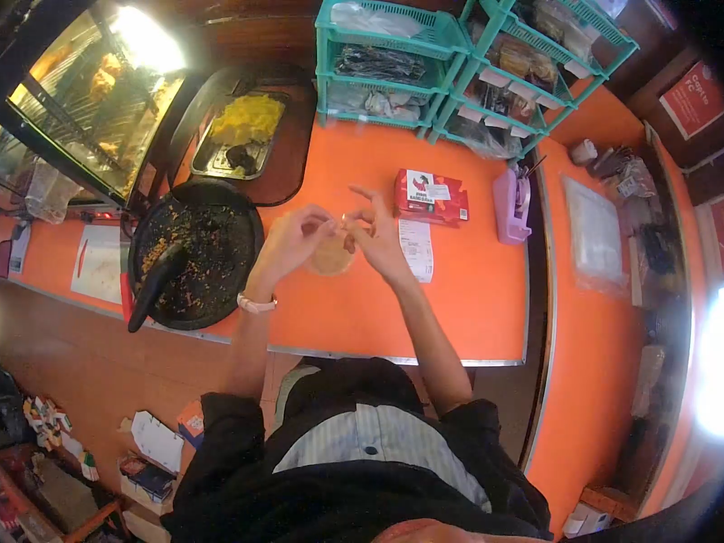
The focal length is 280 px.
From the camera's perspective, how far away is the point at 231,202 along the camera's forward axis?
57.9 cm

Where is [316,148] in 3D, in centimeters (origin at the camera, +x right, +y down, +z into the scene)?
(-10.9, -30.7, 63.9)

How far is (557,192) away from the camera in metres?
0.65

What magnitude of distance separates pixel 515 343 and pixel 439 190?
0.47 m

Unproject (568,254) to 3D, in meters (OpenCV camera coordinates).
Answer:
(0.566, -0.051, 0.603)

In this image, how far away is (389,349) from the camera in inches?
28.21

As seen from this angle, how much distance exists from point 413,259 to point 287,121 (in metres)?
0.48

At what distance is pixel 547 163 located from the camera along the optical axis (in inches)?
26.53

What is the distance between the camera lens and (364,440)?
246 mm

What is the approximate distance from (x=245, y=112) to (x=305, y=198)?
0.32 meters

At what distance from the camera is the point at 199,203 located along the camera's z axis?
563mm

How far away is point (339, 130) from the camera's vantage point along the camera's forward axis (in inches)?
25.91

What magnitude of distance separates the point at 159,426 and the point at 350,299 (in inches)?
57.42

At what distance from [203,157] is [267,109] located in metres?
0.21

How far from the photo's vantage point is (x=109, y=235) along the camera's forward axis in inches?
20.48

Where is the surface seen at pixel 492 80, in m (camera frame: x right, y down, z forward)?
(0.302, -0.426, 0.464)

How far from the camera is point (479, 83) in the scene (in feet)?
1.87
